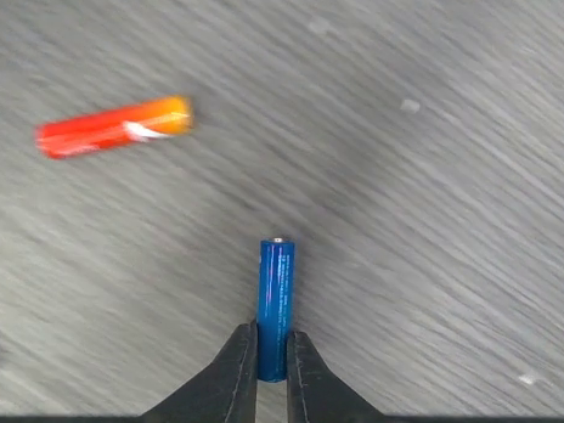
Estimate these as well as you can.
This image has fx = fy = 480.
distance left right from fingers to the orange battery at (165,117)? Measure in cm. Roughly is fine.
From here, 3cm left.
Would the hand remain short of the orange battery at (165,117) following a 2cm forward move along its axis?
Yep.
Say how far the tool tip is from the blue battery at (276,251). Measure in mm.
Distance is 30mm.
